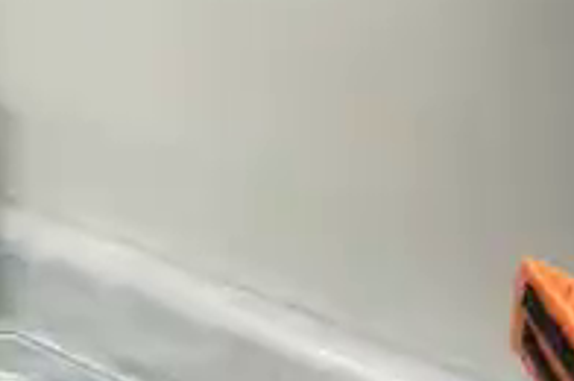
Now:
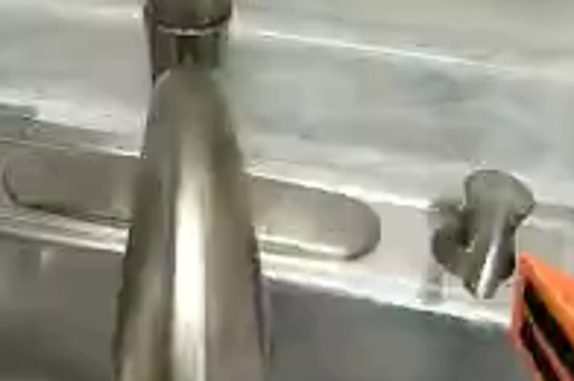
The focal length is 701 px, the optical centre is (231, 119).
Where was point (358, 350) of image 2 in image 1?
out of view
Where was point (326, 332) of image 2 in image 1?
out of view
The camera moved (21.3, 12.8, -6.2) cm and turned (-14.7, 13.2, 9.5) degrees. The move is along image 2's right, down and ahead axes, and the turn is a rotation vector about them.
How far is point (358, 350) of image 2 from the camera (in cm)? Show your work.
In image 1: out of view, so can't triangulate
Estimated depth ≈ 46.8 cm
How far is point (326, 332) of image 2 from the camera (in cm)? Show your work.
In image 1: out of view, so can't triangulate
Estimated depth ≈ 46.5 cm
